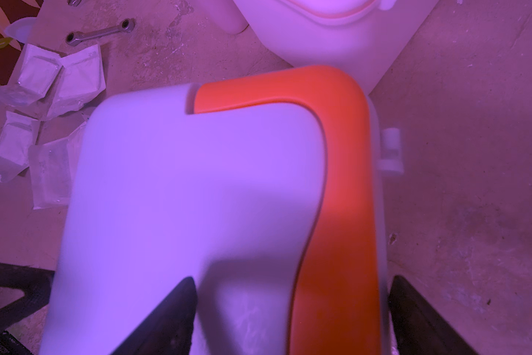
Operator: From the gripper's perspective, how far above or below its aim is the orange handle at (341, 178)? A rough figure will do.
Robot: 0.04 m up
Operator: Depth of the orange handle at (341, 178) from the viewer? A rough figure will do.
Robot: about 0.09 m
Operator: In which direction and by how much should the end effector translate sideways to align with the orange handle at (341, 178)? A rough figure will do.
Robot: 0.02 m right
